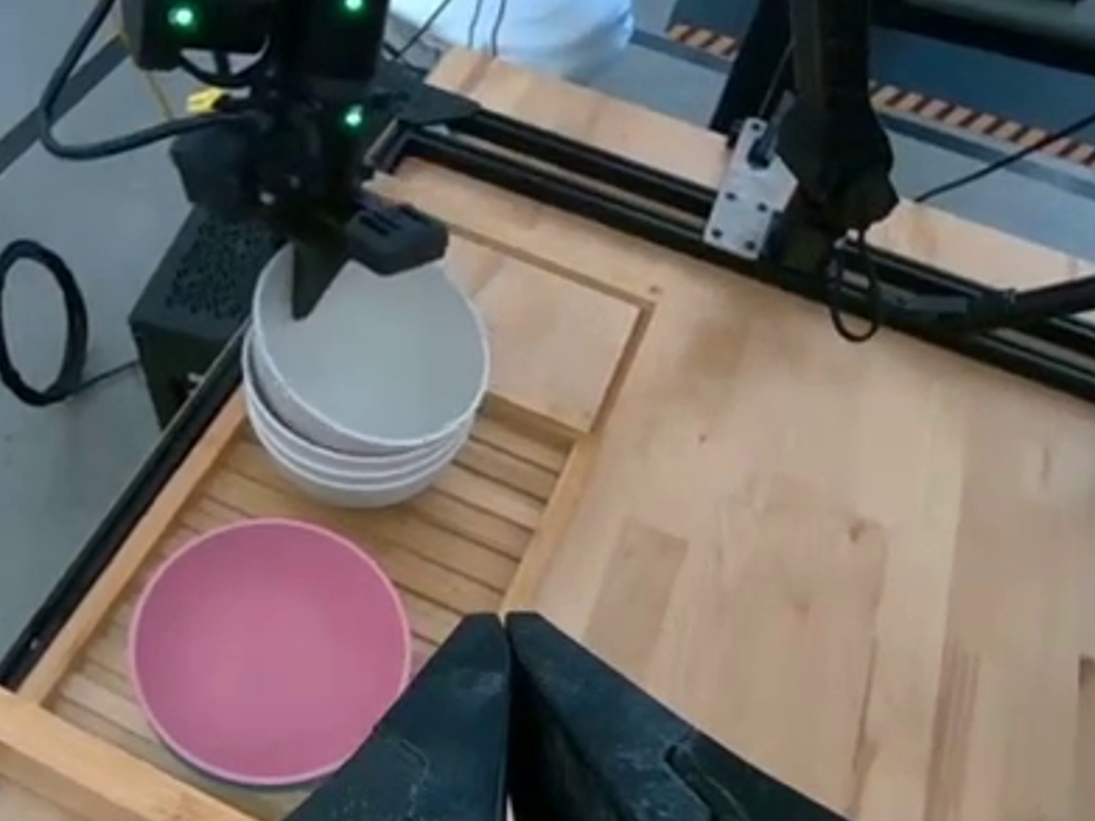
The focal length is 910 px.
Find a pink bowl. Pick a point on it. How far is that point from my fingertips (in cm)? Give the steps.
Where the fingertips would meet: at (514, 649), depth ~ 11.0 cm
Pink bowl: at (270, 631), depth ~ 53.2 cm
Forward = object depth - fingertip depth = 53.2 - 11.0 = 42.2 cm
Right of the fingertips ~ -10.4 cm
Down from the fingertips ~ 6.4 cm
Straight-line distance = sqrt(forward**2 + right**2 + down**2) = sqrt(42.2**2 + (-10.4)**2 + 6.4**2) = 43.9 cm
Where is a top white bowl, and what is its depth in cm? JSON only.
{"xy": [376, 379], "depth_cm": 60.0}
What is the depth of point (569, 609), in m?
0.619
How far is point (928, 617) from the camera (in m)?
0.644
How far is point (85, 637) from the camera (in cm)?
55.8
